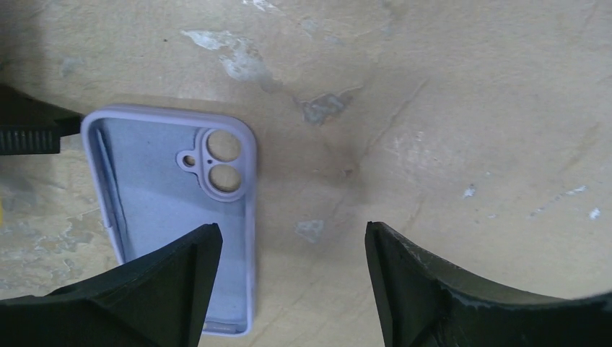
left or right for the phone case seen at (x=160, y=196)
Left for the phone case seen at (x=160, y=196).
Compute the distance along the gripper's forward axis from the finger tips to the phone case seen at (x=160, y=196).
1.8 centimetres in the pointing direction.
